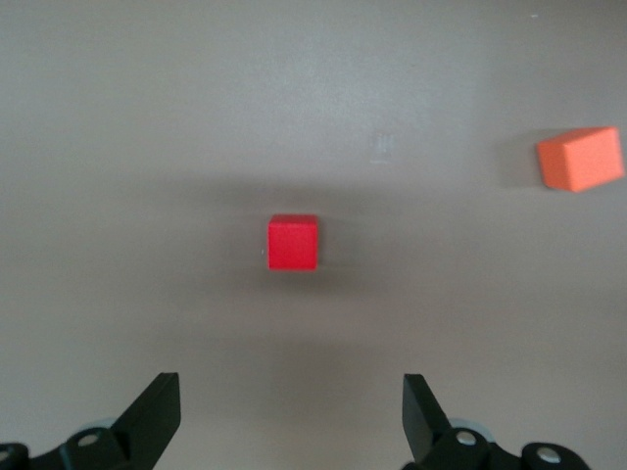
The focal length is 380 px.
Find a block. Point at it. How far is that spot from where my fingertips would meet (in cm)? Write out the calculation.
Where the fingertips would meet: pixel (292, 382), depth ~ 16.4 cm
Block: pixel (582, 159), depth ~ 35.6 cm
Forward = object depth - fingertip depth = 35.6 - 16.4 = 19.2 cm
Right of the fingertips ~ 26.2 cm
Down from the fingertips ~ -13.8 cm
Distance = sqrt(forward**2 + right**2 + down**2) = sqrt(19.2**2 + 26.2**2 + (-13.8)**2) = 35.3 cm
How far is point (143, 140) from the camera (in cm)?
40.2
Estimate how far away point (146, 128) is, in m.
0.40
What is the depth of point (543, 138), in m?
0.40
